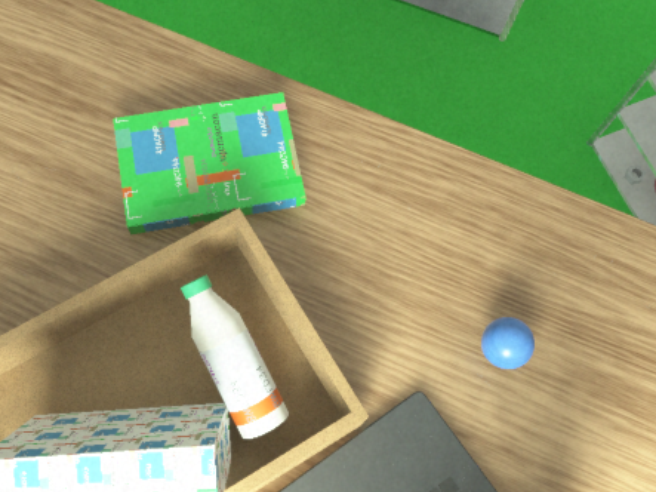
Question: Depth to the bottle seen at (233, 360), please.
Answer: In this image, the depth of the bottle seen at (233, 360) is roughly 30.0 inches.

Question: Work out whether the surface at (224, 159) or the surface at (510, 153) is the more distant one.
Answer: Between the surface at (224, 159) and the surface at (510, 153), the one lying at greater depth is the surface at (510, 153).

Question: Of the surface at (342, 67) and the surface at (45, 372), which is a longer way from the camera?
Answer: Between the surface at (342, 67) and the surface at (45, 372), the one lying at greater depth is the surface at (342, 67).

Question: How far is the book seen at (208, 162) from where the picture was taken?
Answer: The book seen at (208, 162) appears at a camera distance of 35.5 inches.

